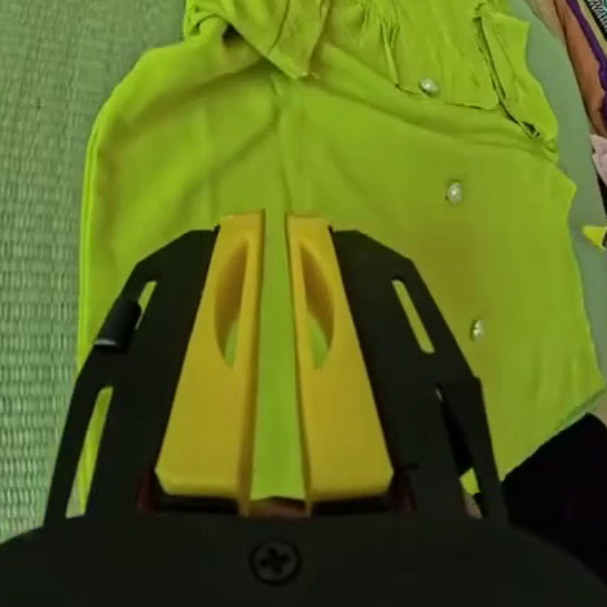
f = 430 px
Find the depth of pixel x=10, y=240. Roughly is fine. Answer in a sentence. From the lens, pixel x=10, y=240 is about 8 inches away.
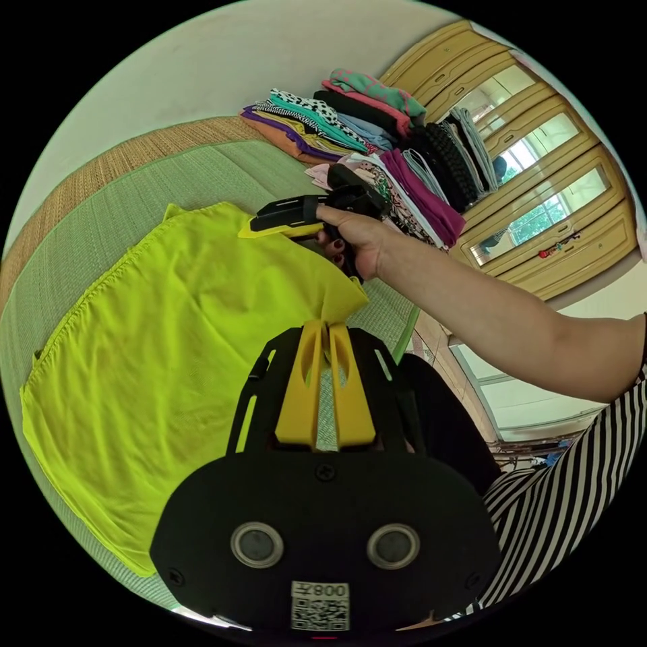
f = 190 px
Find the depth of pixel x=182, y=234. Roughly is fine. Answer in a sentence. From the lens, pixel x=182, y=234 is about 8 inches away.
